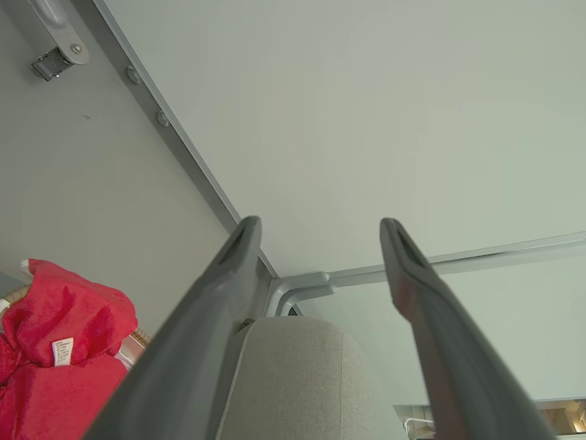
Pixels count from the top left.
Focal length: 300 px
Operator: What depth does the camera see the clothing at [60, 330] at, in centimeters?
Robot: The clothing at [60, 330] sits about 34.2cm away.
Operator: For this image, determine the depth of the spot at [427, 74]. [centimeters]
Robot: That's 55.5cm.
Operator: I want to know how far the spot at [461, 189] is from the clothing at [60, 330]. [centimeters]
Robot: Roughly 77.0cm.
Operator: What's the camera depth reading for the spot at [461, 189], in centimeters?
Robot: About 67.5cm from the camera.
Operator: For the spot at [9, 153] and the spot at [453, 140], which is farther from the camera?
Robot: My answer is the spot at [453, 140].
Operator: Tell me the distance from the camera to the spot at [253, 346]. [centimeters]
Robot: Estimated at 67.9cm.
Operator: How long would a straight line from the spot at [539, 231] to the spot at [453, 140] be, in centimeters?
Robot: ~34.8cm
